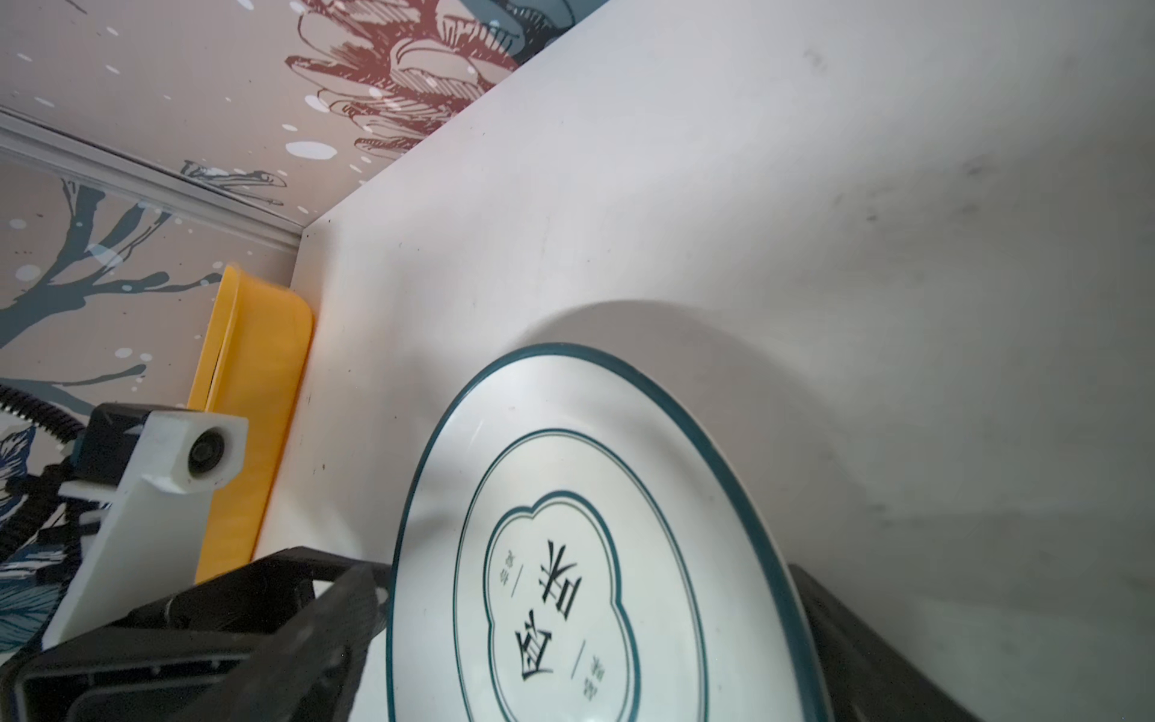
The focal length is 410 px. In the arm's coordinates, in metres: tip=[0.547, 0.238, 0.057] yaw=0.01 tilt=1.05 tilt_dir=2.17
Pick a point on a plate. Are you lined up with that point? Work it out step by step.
Plate: at (595, 590)
Spot straight below the gripper: (645, 572)
Offset right in the image ≈ -0.020 m
Offset up in the image ≈ -0.007 m
Image right, in the arm's axes = (cos(yaw), sin(yaw)) = (cos(0.01), sin(0.01)) = (1.000, 0.010)
Image up, in the arm's axes = (-sin(yaw), cos(yaw)) = (-0.010, 1.000)
Move = offset right · image right + offset up · image up = -0.020 · (1.000, 0.010) + (-0.007) · (-0.010, 1.000) = (-0.020, -0.007) m
Goal = tip + move = (0.547, 0.238) + (-0.020, -0.007) = (0.527, 0.231) m
Distance to move = √((-0.020)² + (-0.007)²) = 0.021 m
Lined up (within 0.02 m)? 0.021 ≥ 0.02, so no
